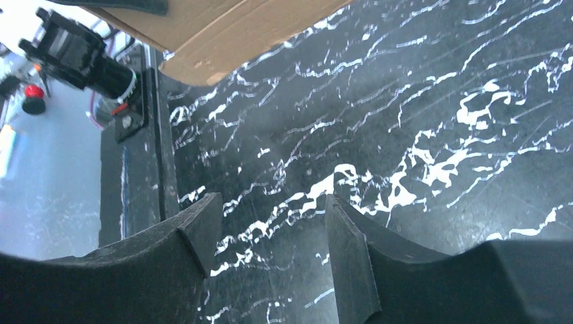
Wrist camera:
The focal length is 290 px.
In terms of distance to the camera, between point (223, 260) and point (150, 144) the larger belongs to point (150, 144).
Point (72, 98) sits 24 inches from the camera.
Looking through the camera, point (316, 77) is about 13 inches away.
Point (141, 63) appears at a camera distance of 21 inches.
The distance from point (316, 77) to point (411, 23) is 4 inches.
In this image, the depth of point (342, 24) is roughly 13 inches.
